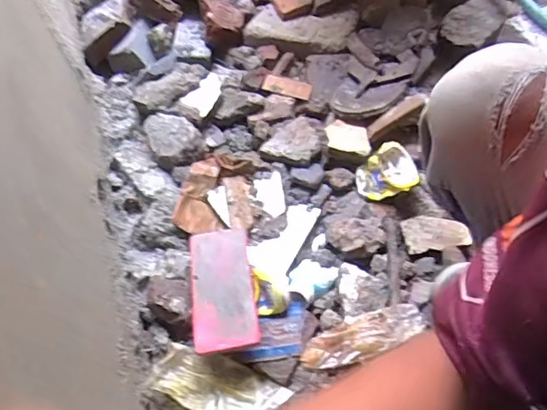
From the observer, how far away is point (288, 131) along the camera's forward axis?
2.974 feet

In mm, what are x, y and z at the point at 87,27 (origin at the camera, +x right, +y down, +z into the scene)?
(-395, -376, 1089)

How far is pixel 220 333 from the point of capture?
0.665m

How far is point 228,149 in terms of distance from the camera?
0.913m

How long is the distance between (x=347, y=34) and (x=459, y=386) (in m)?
0.815

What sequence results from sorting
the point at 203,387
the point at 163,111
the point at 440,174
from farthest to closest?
the point at 163,111, the point at 203,387, the point at 440,174

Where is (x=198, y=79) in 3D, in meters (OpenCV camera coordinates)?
(-0.141, -0.234, 0.966)

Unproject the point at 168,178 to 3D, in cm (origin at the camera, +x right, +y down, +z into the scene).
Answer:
(-17.9, -4.4, 87.8)

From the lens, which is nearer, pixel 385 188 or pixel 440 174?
pixel 440 174

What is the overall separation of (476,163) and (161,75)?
69.4 cm

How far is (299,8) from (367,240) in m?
0.520

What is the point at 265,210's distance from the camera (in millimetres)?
842

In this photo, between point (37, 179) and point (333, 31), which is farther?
point (333, 31)

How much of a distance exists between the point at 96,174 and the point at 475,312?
0.581 m

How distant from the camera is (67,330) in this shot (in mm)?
458

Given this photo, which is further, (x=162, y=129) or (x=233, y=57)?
(x=233, y=57)

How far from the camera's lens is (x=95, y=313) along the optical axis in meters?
0.531

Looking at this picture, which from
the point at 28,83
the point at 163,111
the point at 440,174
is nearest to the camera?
the point at 440,174

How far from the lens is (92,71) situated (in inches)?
40.88

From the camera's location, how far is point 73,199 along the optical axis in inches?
23.48

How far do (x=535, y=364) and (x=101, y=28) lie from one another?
1007mm

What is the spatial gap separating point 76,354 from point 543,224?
38.7 cm

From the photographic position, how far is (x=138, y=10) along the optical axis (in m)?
1.106
